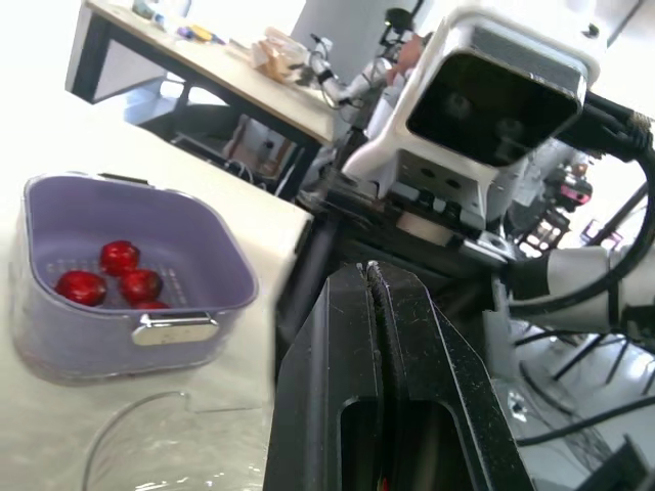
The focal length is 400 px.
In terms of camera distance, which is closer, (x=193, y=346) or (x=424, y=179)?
(x=424, y=179)

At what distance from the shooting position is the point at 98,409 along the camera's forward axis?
0.801 ft

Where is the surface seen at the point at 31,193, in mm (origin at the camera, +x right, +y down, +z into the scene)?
(-197, -34, 263)

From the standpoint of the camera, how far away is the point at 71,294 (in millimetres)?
274

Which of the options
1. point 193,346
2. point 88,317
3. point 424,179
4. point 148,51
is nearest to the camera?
point 424,179

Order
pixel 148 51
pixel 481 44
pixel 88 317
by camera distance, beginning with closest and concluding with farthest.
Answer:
pixel 481 44
pixel 88 317
pixel 148 51

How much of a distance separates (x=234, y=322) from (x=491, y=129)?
21.9cm

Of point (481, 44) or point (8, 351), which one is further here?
point (8, 351)

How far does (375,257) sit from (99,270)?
0.870 ft

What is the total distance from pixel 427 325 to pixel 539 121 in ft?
0.259

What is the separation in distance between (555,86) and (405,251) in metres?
0.069

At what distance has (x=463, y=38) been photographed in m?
0.101

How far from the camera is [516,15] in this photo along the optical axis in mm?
101

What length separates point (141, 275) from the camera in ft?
1.028

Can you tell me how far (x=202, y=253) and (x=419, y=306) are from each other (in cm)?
32.1

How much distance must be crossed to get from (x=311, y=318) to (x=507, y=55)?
3.27 inches

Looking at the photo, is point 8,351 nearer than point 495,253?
No

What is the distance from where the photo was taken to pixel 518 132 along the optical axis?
4.66 inches

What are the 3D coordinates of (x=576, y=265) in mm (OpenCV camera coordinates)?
(189, 16, 304)

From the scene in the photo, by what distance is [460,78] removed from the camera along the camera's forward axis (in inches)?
4.23

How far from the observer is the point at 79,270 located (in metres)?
0.288

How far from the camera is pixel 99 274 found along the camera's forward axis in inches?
12.47

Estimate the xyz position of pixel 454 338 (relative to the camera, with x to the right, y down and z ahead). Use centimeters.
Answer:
(2.1, 1.5, 6.6)
